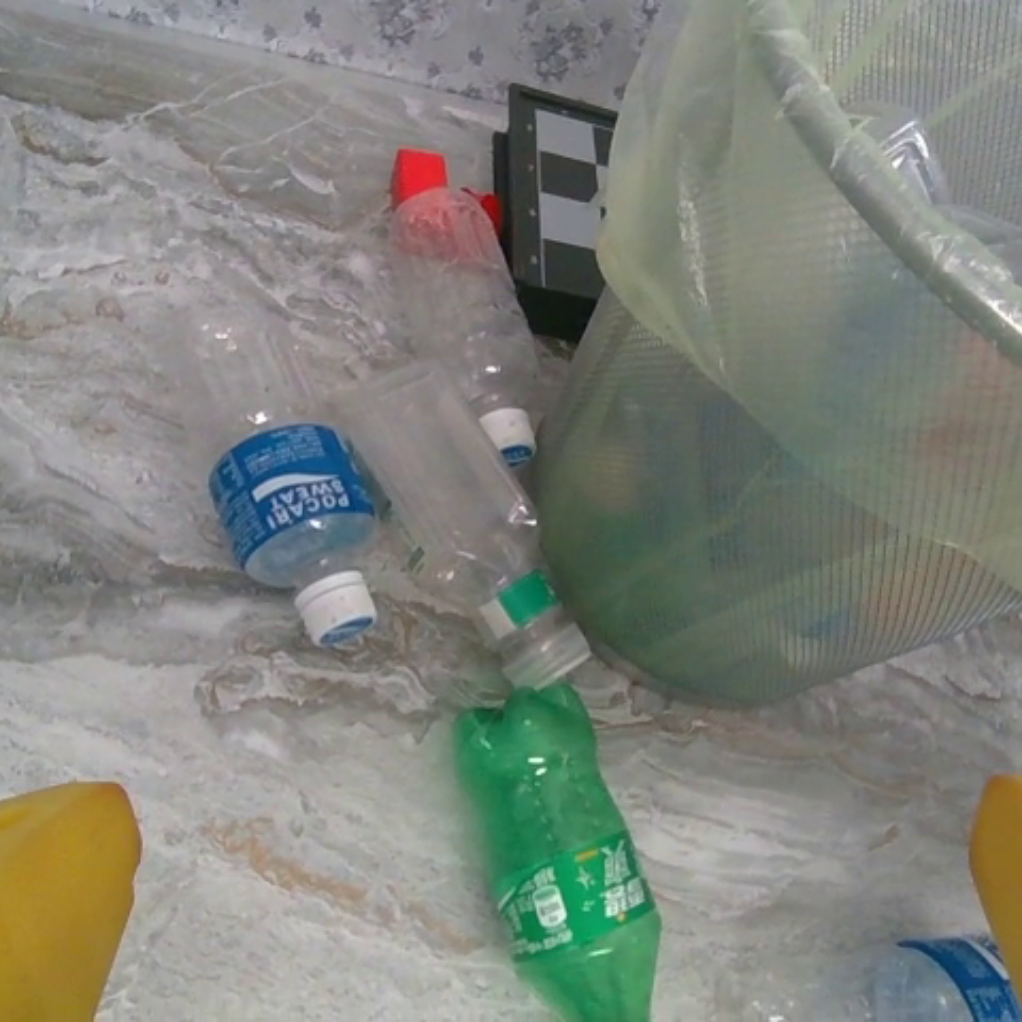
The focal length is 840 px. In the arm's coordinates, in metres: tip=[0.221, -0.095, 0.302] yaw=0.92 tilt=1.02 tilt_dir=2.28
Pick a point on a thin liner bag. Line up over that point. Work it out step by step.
Thin liner bag: at (848, 320)
Going straight down, the gripper lands at: (310, 957)
Error right in the picture ≈ 0.088 m
Error up in the picture ≈ 0.130 m
Picture right, in the arm's axes = (cos(yaw), sin(yaw)) = (cos(0.92), sin(0.92)) = (0.606, 0.796)
Picture up, in the arm's axes = (-sin(yaw), cos(yaw)) = (-0.796, 0.606)
Move = error right · picture right + error up · picture up = 0.088 · (0.606, 0.796) + 0.130 · (-0.796, 0.606) = (-0.050, 0.149) m
Goal = tip + move = (0.221, -0.095) + (-0.050, 0.149) = (0.171, 0.054) m
Distance to move = √((-0.050)² + 0.149²) = 0.157 m
Lined up to begin with (within 0.02 m)? 0.157 ≥ 0.02, so no
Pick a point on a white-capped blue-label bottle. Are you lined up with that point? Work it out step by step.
White-capped blue-label bottle: at (297, 501)
Going straight down, the gripper lands at: (310, 957)
Error right in the picture ≈ -0.035 m
Error up in the picture ≈ 0.166 m
Picture right, in the arm's axes = (cos(yaw), sin(yaw)) = (cos(0.92), sin(0.92)) = (0.606, 0.796)
Picture up, in the arm's axes = (-sin(yaw), cos(yaw)) = (-0.796, 0.606)
Move = error right · picture right + error up · picture up = -0.035 · (0.606, 0.796) + 0.166 · (-0.796, 0.606) = (-0.153, 0.073) m
Goal = tip + move = (0.221, -0.095) + (-0.153, 0.073) = (0.068, -0.022) m
Distance to move = √((-0.153)² + 0.073²) = 0.170 m
Lined up (within 0.02 m)? 0.170 ≥ 0.02, so no
